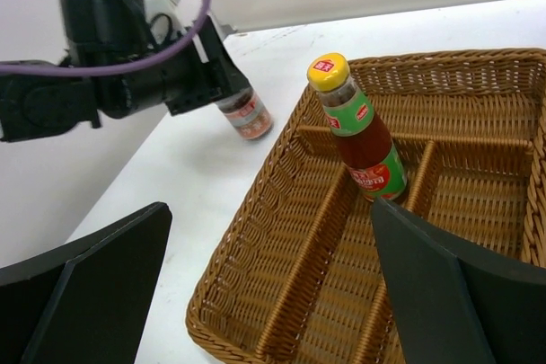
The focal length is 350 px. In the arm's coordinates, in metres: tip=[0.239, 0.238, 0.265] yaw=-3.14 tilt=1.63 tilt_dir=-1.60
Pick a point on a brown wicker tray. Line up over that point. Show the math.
Brown wicker tray: pixel (289, 300)
Spot straight below the gripper: (400, 354)
Offset right in the image ≈ -0.084 m
Offset up in the image ≈ 0.048 m
Image right, in the arm's axes = (cos(yaw), sin(yaw)) = (cos(-3.14), sin(-3.14)) = (-1.000, -0.002)
Image up, in the arm's axes = (-sin(yaw), cos(yaw)) = (0.002, -1.000)
Move = offset right * image right + offset up * image up = -0.084 * (-1.000, -0.002) + 0.048 * (0.002, -1.000) = (0.084, -0.048) m
Target = tip + move = (0.239, 0.238) + (0.084, -0.048) = (0.323, 0.190) m
Length of the move = sqrt(0.084^2 + (-0.048)^2) = 0.097 m
Lined up to begin with (within 0.02 m)? 0.097 >= 0.02, so no
